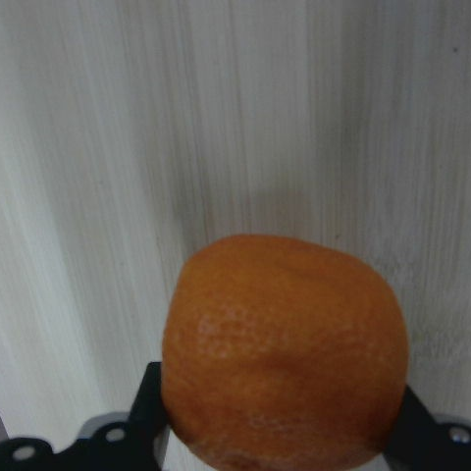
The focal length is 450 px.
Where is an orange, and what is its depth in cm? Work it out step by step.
Pixel: (285, 363)
Edge pixels: (163, 353), (407, 353)
Size in pixels = 407 - 163 = 244 px
True size ≈ 6.6 cm
Depth = focal length * true size / size in pixels = 450 * 6.6 / 244 = 12.2 cm
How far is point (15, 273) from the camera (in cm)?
18.5
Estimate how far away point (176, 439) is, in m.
0.211
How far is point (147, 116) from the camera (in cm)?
15.4
